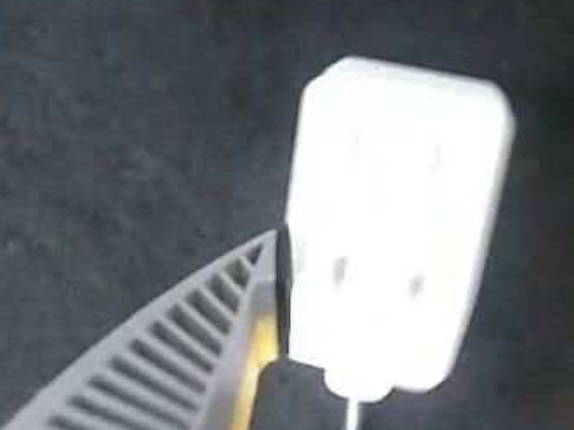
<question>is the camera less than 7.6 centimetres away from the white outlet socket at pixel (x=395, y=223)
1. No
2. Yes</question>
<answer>1. No</answer>
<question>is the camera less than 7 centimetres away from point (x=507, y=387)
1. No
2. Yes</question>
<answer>1. No</answer>
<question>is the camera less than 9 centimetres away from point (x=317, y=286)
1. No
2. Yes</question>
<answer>1. No</answer>
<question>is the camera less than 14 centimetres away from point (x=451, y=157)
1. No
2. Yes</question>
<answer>2. Yes</answer>
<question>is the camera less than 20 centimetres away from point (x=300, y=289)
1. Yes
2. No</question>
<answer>1. Yes</answer>
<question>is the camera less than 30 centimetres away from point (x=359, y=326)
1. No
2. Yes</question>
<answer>2. Yes</answer>
